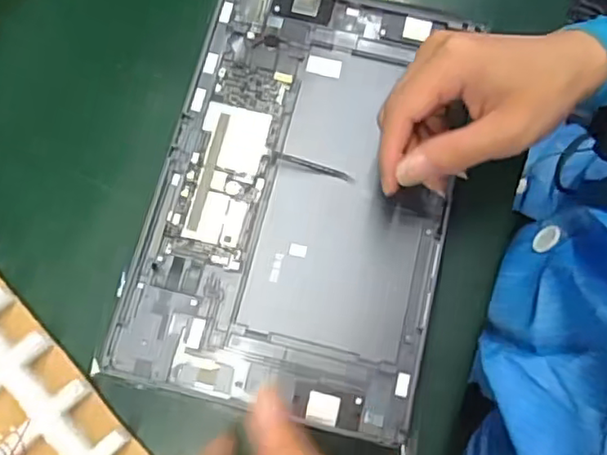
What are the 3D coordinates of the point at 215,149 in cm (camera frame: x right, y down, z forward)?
(-5.2, -4.7, 36.0)

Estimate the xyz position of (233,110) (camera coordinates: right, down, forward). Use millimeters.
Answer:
(-42, -71, 365)

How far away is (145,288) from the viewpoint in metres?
0.34

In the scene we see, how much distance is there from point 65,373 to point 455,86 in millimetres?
265

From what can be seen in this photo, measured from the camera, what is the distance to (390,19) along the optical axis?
14.96 inches

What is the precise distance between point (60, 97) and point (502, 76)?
0.920ft

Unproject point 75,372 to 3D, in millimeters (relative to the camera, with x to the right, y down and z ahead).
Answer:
(-130, 82, 354)

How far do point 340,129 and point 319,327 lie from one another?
0.382ft

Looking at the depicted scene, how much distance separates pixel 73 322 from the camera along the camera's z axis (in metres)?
0.36

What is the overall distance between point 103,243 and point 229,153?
103mm

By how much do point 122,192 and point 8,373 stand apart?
12.8 centimetres

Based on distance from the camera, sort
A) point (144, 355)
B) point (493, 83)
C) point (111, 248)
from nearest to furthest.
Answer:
point (493, 83) < point (144, 355) < point (111, 248)

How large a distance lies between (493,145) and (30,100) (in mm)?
291

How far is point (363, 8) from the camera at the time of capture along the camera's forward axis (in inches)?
15.07

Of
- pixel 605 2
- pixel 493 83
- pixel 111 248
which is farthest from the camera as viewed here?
pixel 605 2

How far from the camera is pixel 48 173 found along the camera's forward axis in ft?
1.29

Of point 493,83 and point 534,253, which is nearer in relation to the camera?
point 493,83

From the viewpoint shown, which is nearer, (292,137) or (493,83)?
(493,83)

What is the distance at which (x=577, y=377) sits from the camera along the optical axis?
291 mm

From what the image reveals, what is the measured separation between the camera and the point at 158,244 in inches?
13.70

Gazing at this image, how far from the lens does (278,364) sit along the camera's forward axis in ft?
1.10

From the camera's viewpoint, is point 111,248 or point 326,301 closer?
point 326,301

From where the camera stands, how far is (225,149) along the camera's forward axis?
361 mm
